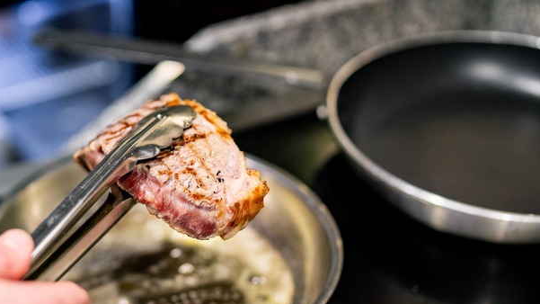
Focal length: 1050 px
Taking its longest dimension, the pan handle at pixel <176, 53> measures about 20.8 cm.
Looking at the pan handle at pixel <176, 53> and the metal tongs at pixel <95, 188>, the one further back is the pan handle.
